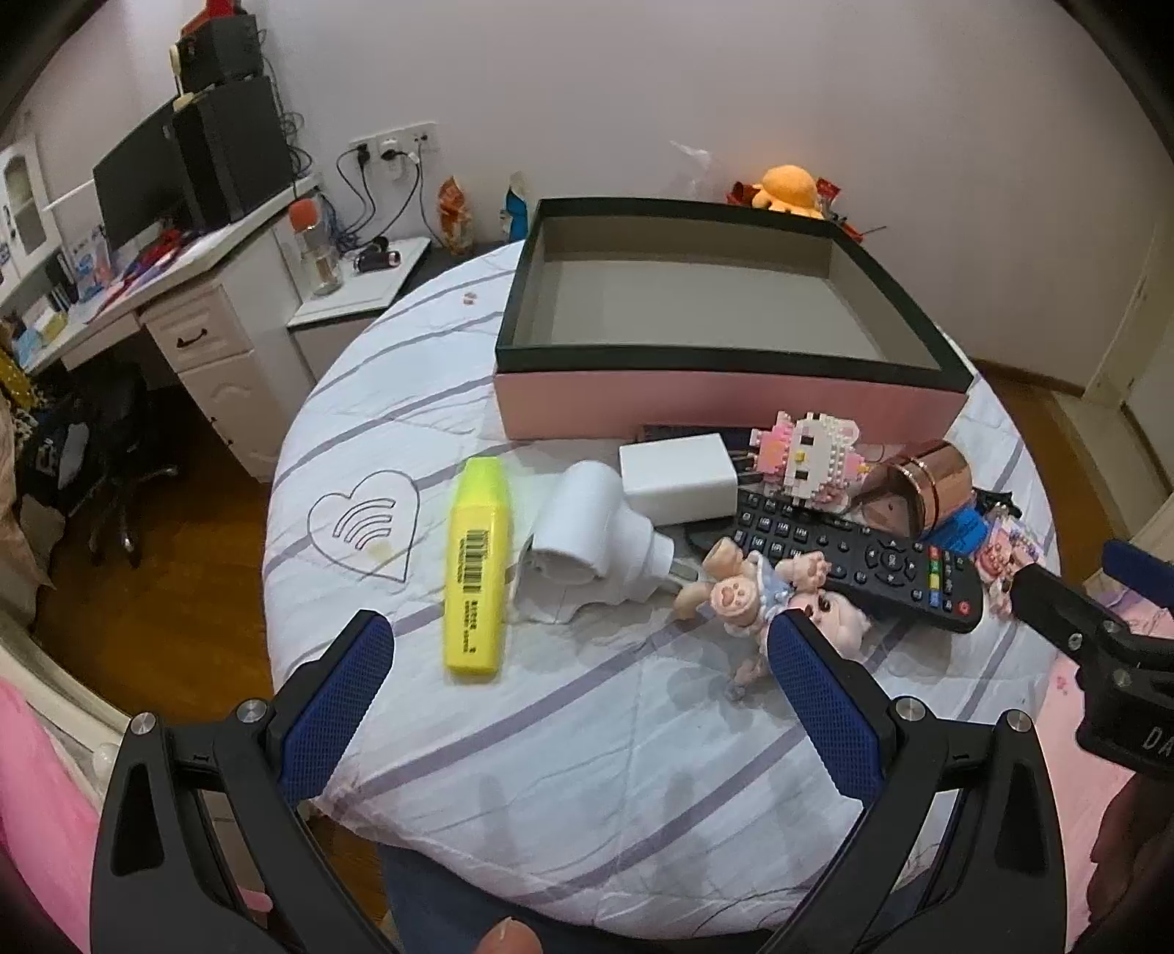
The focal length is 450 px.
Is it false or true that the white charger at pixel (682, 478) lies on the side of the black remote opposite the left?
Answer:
false
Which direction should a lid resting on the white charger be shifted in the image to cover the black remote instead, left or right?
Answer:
right
